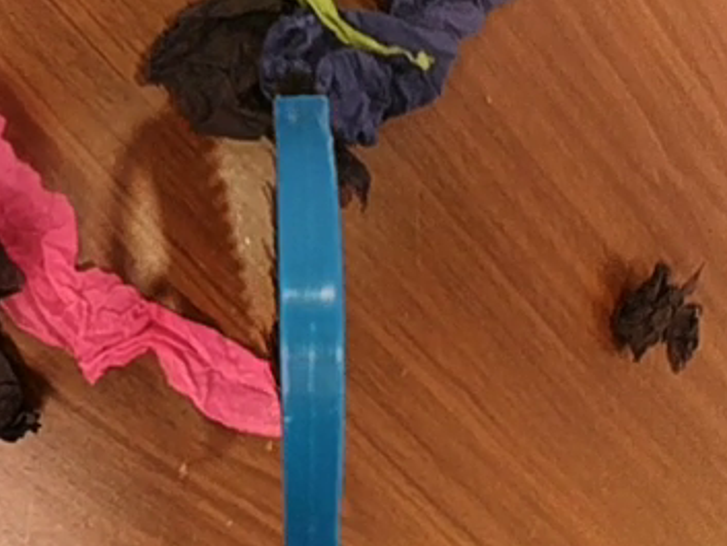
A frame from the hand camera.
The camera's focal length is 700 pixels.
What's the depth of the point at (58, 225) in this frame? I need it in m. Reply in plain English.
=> The camera is separated from the point at (58, 225) by 0.180 m.
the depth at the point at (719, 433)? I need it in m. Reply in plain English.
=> The depth of the point at (719, 433) is 0.309 m.
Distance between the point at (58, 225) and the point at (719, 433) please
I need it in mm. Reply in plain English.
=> distance from the point at (58, 225) to the point at (719, 433) is roughly 304 mm
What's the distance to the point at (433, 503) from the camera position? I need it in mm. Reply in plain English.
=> Relative to the camera, the point at (433, 503) sits at a depth of 249 mm.
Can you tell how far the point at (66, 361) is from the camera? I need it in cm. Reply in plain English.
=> The depth of the point at (66, 361) is 19.5 cm.
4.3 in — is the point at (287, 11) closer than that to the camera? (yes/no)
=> No
